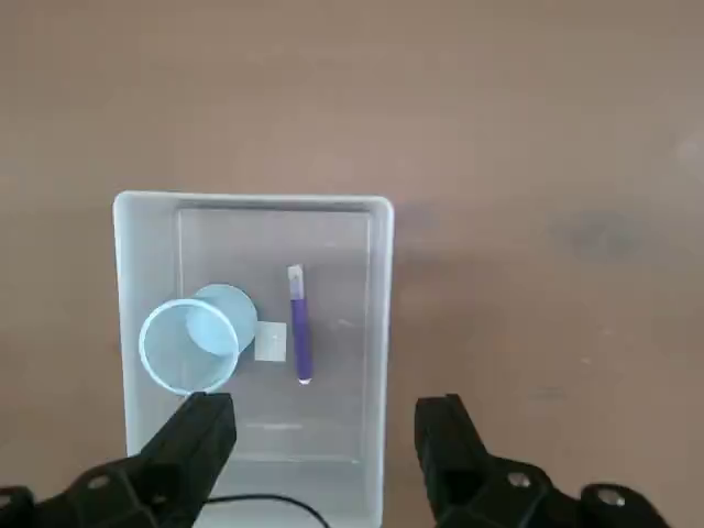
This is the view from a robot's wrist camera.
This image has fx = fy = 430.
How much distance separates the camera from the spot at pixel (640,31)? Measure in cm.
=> 44.4 cm, roughly.
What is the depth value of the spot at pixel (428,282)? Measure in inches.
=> I'd say 18.8 in.
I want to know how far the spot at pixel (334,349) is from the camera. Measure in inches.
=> It's 19.1 in away.
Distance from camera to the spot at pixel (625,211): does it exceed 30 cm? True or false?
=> true
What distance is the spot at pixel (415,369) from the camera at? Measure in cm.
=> Its depth is about 49.1 cm.
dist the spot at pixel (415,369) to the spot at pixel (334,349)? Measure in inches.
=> approx 3.8 in
